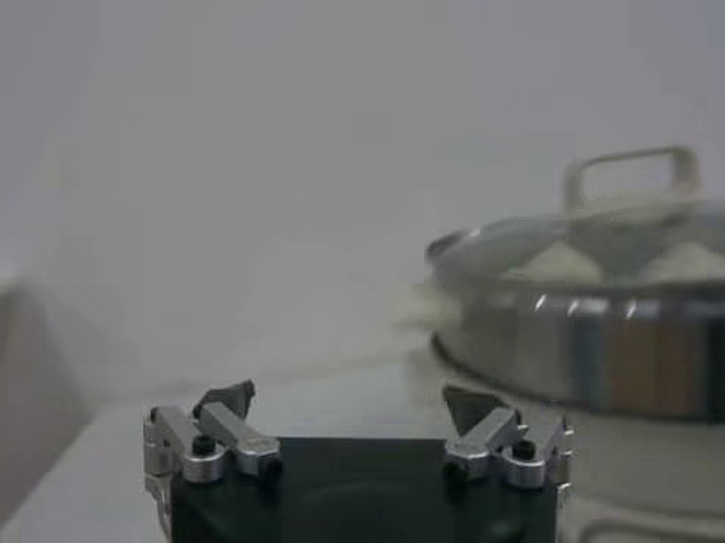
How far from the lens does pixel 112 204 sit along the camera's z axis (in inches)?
25.27

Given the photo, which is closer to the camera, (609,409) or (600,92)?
(609,409)

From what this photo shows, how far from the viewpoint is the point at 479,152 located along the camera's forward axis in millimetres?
681

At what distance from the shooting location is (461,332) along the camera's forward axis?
33.2cm

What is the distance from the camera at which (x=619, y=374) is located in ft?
0.858

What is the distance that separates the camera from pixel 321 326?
70.8cm

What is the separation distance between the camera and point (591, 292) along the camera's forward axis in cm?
26.0

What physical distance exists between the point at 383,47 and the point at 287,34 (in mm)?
127

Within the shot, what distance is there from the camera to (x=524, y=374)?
0.963 feet

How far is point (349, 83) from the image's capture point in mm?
645

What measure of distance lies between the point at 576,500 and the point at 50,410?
720mm

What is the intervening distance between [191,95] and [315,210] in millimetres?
223

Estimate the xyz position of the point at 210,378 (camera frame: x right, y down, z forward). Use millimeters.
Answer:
(-226, 159, 705)

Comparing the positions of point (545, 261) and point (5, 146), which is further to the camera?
point (5, 146)

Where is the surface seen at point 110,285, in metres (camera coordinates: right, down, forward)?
(-0.358, 0.020, 0.664)

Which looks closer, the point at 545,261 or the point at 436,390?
the point at 436,390

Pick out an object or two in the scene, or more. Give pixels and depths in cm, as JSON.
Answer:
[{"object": "steamer", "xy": [626, 347], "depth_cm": 25.7}]

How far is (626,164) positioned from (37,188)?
0.814 m
